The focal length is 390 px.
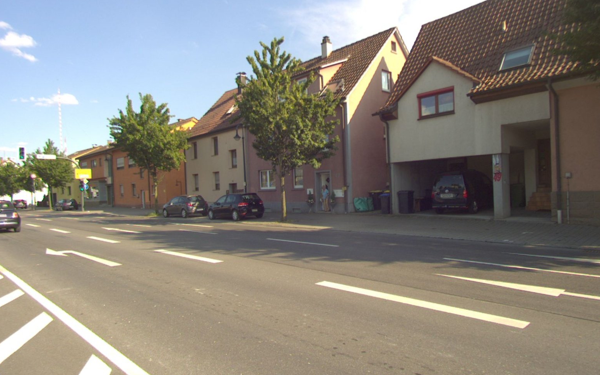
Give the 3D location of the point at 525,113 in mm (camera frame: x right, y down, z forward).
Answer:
(8059, -2569, 13806)

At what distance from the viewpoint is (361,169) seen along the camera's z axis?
20936 millimetres

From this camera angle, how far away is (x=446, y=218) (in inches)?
626

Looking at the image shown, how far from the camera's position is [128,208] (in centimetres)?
4361

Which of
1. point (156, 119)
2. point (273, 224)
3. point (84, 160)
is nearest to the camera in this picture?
point (273, 224)

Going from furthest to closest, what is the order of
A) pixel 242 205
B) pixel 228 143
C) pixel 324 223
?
1. pixel 228 143
2. pixel 242 205
3. pixel 324 223

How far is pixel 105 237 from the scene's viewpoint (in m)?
15.0

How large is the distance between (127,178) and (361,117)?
32.1 meters

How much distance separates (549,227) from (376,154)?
420 inches

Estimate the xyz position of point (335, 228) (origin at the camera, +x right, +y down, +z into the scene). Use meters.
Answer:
(1.42, 1.61, 15.57)

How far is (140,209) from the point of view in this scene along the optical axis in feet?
136

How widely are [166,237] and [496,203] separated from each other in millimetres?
14642

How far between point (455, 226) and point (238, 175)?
1705 centimetres

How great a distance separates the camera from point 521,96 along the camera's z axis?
13864 millimetres

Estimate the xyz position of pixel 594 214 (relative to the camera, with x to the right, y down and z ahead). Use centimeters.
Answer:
(947, 85, 1238)

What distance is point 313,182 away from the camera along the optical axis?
22.1m

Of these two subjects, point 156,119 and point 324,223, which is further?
point 156,119

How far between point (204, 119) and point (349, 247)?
27.0 m

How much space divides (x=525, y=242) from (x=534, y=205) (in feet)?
21.6

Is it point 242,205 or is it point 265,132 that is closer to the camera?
point 265,132

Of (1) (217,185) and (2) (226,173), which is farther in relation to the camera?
(1) (217,185)

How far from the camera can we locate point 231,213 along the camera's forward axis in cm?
2106

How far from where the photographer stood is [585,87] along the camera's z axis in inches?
492
